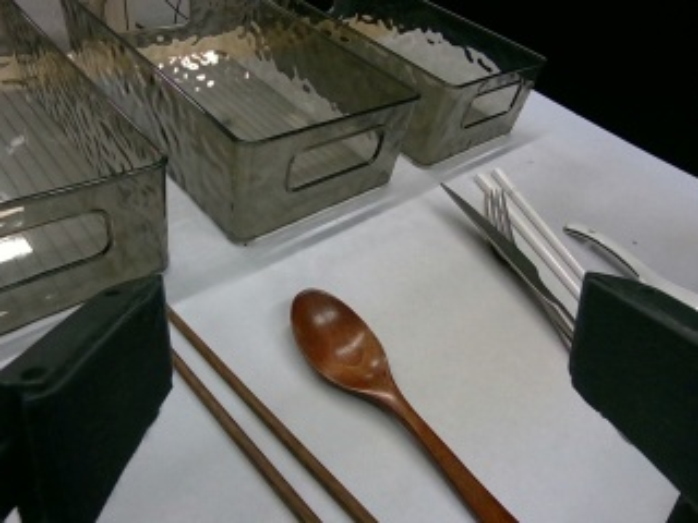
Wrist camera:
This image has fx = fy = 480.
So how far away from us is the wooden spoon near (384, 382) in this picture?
0.242 m
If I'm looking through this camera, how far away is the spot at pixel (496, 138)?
0.482 m
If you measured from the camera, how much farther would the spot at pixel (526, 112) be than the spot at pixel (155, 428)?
0.333 m
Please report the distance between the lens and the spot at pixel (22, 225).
0.194 m
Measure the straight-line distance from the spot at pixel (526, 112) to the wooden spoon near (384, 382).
0.425 m
